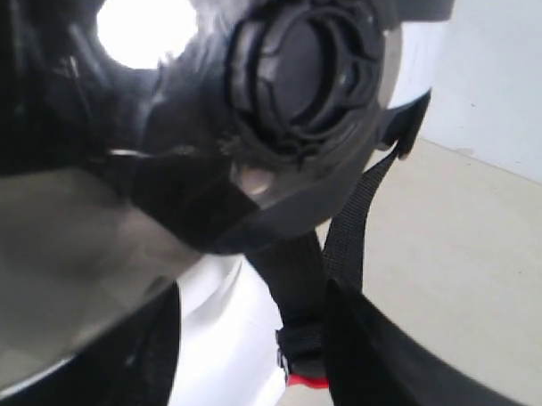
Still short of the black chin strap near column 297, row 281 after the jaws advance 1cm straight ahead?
Yes

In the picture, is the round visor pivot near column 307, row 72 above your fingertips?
Yes

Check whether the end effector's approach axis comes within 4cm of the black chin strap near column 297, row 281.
Yes

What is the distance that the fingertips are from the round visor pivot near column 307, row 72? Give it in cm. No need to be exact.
7cm

